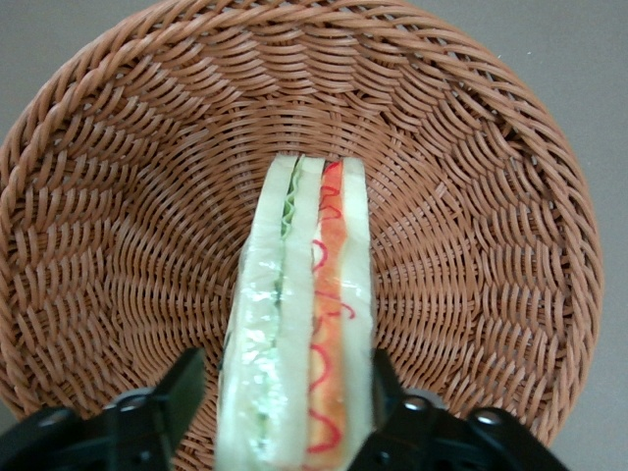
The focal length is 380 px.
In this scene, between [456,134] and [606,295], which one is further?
[606,295]

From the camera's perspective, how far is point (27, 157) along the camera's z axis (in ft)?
0.535

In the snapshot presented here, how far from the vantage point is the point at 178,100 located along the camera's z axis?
0.186 meters

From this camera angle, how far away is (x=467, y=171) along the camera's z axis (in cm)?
19.5

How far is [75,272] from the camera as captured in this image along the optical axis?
0.205 m

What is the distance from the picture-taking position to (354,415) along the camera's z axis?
0.411 ft

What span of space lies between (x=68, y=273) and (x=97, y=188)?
48mm

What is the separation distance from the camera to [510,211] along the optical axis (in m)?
0.189

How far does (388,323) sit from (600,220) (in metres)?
0.139

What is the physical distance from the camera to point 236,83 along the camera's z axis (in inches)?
7.35

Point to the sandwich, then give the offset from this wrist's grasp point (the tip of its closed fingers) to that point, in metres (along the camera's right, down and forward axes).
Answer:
(305, 313), offset (0.008, -0.026, -0.025)

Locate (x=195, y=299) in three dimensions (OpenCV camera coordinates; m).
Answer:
(-0.070, 0.034, 0.220)

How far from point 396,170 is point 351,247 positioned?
0.068m

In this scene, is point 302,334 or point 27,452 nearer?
point 27,452

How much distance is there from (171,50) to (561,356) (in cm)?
22.9

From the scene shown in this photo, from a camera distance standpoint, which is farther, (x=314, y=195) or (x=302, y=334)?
(x=314, y=195)

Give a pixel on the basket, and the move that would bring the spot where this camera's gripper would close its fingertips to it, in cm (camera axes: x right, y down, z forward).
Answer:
[129,245], offset (-9.4, -4.9, 5.1)

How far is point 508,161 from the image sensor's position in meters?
0.177

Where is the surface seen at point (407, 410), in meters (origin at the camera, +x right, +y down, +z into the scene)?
(0.026, 0.048, 0.107)
